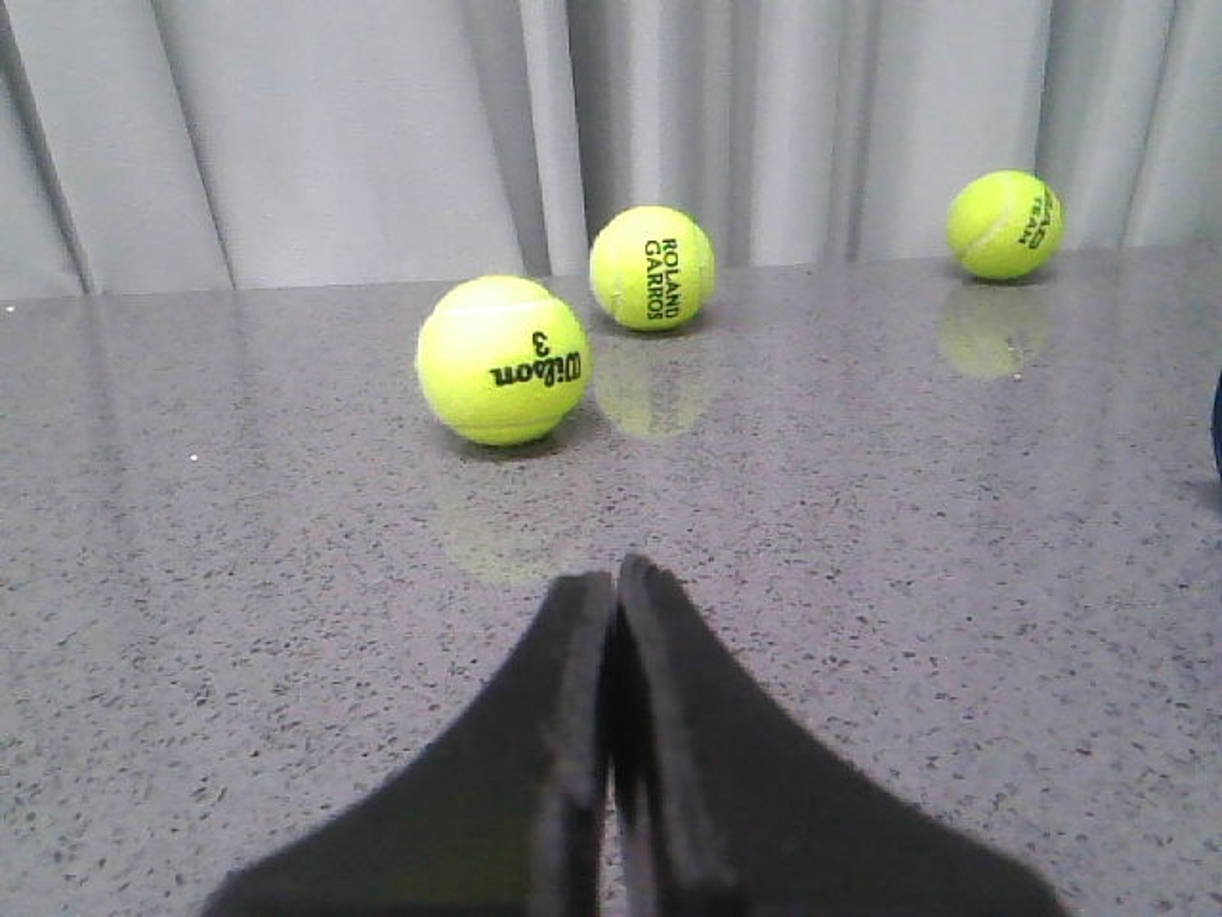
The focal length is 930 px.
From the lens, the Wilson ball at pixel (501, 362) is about 0.346 meters away.
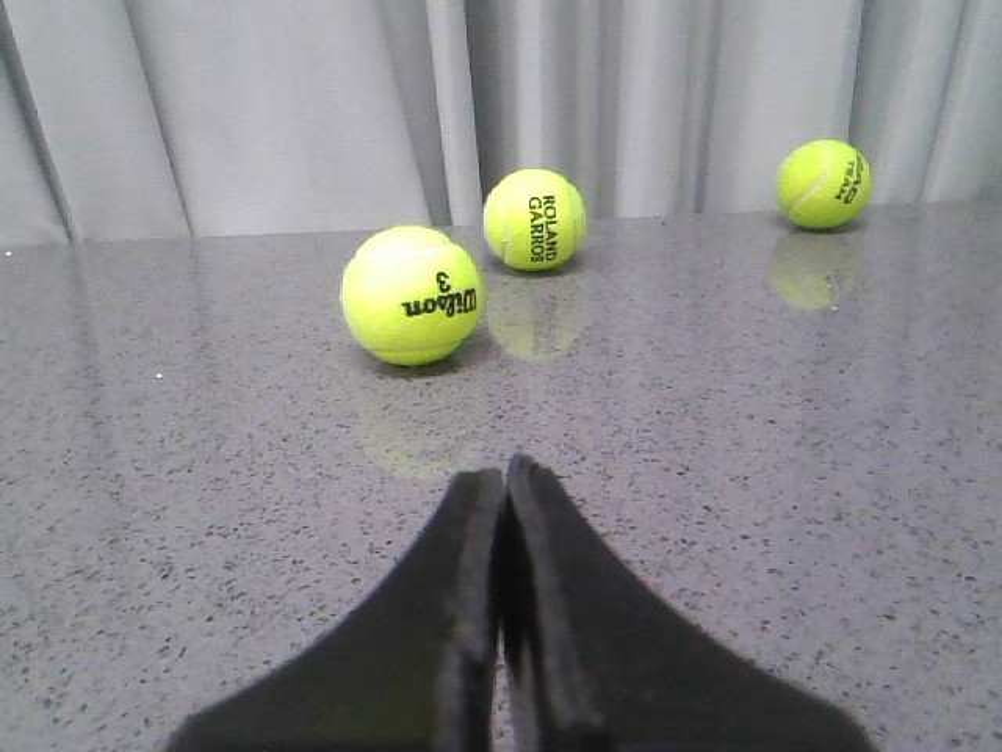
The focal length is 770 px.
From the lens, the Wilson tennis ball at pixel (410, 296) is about 0.346 meters away.
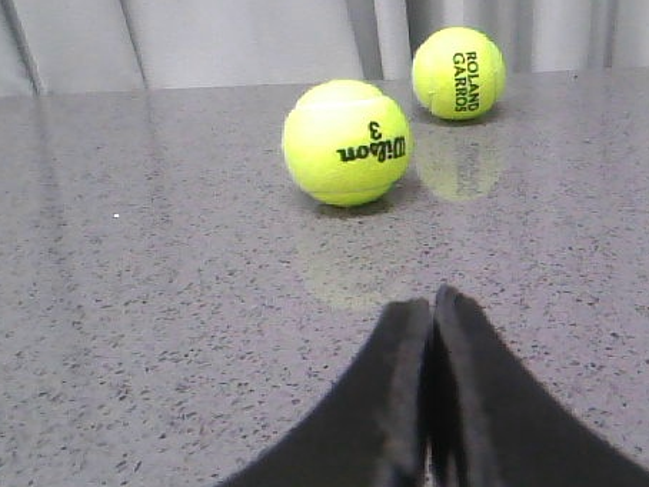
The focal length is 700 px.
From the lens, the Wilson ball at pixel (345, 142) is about 0.346 meters away.
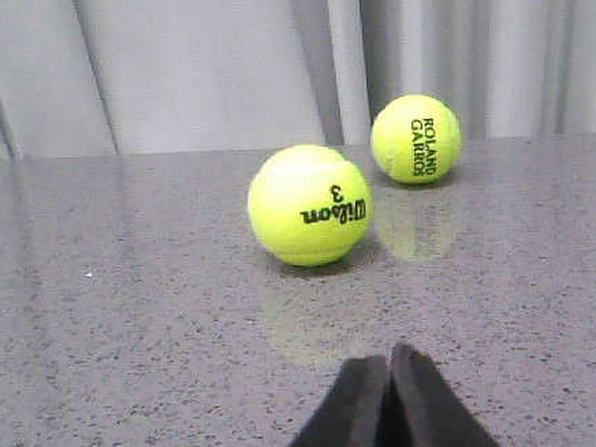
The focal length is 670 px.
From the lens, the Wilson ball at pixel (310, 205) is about 0.346 meters away.
